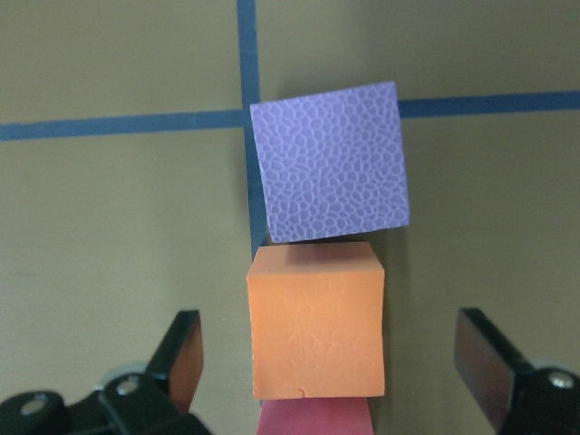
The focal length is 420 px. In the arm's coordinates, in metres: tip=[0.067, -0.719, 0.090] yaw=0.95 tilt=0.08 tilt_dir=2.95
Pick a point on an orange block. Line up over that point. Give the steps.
Orange block: at (314, 294)
Where the gripper would land: (327, 295)
Offset right in the picture ≈ -0.005 m
Offset up in the picture ≈ 0.000 m
Picture right, in the arm's axes = (cos(yaw), sin(yaw)) = (cos(0.95), sin(0.95)) = (0.582, 0.813)
Picture up, in the arm's axes = (-sin(yaw), cos(yaw)) = (-0.813, 0.582)
Move = offset right × picture right + offset up × picture up = -0.005 × (0.582, 0.813) + 0.000 × (-0.813, 0.582) = (-0.003, -0.004) m
Goal = tip + move = (0.067, -0.719) + (-0.003, -0.004) = (0.064, -0.723) m
Distance to move = √((-0.003)² + (-0.004)²) = 0.005 m
Lined up already (within 0.02 m)? 0.005 < 0.02, so yes
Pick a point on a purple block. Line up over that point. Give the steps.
Purple block: at (329, 147)
Where the gripper would land: (327, 295)
Offset right in the picture ≈ 0.002 m
Offset up in the picture ≈ 0.064 m
Picture right, in the arm's axes = (cos(yaw), sin(yaw)) = (cos(0.95), sin(0.95)) = (0.582, 0.813)
Picture up, in the arm's axes = (-sin(yaw), cos(yaw)) = (-0.813, 0.582)
Move = offset right × picture right + offset up × picture up = 0.002 × (0.582, 0.813) + 0.064 × (-0.813, 0.582) = (-0.051, 0.039) m
Goal = tip + move = (0.067, -0.719) + (-0.051, 0.039) = (0.016, -0.680) m
Distance to move = √((-0.051)² + 0.039²) = 0.064 m
Lined up already (within 0.02 m)? 0.064 ≥ 0.02, so no
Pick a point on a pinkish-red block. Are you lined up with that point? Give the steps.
Pinkish-red block: at (341, 416)
Where the gripper would land: (327, 295)
Offset right in the picture ≈ 0.008 m
Offset up in the picture ≈ -0.077 m
Picture right, in the arm's axes = (cos(yaw), sin(yaw)) = (cos(0.95), sin(0.95)) = (0.582, 0.813)
Picture up, in the arm's axes = (-sin(yaw), cos(yaw)) = (-0.813, 0.582)
Move = offset right × picture right + offset up × picture up = 0.008 × (0.582, 0.813) + (-0.077) × (-0.813, 0.582) = (0.067, -0.038) m
Goal = tip + move = (0.067, -0.719) + (0.067, -0.038) = (0.134, -0.757) m
Distance to move = √(0.067² + (-0.038)²) = 0.077 m
Lined up (within 0.02 m)? 0.077 ≥ 0.02, so no
